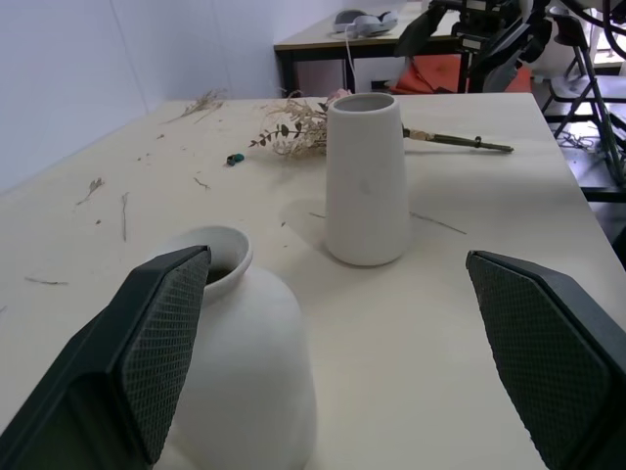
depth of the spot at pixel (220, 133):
0.693 m.
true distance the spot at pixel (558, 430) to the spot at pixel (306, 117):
0.506 m.
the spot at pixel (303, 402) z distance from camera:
0.187 m.
